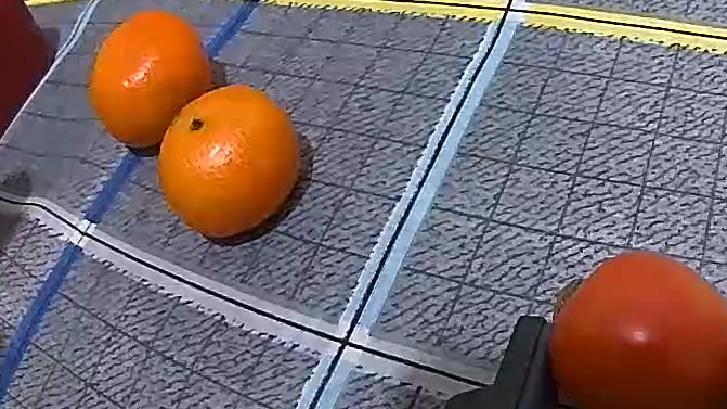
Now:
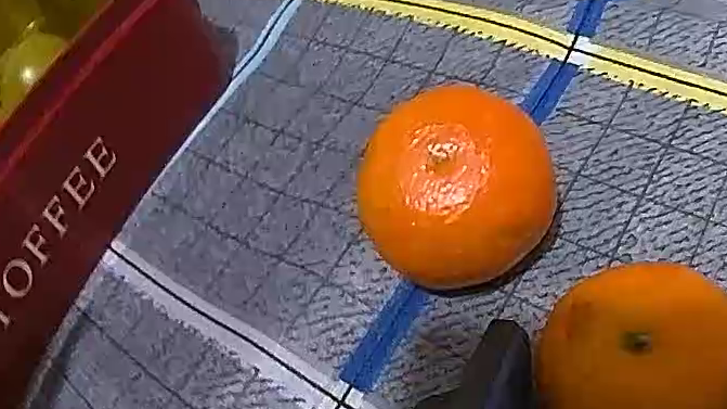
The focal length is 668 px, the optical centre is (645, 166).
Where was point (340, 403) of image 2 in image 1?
[82, 232]
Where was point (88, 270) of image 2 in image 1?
out of view
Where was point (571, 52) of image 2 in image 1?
out of view
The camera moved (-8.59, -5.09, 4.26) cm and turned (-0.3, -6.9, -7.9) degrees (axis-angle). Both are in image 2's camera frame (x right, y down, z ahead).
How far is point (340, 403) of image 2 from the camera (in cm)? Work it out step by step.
Match in image 1: (82, 232)
Lens distortion: too large to triangulate
Depth ≈ 11.9 cm
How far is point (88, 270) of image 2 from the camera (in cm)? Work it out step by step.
Match in image 1: out of view, so can't triangulate
Depth ≈ 13.5 cm
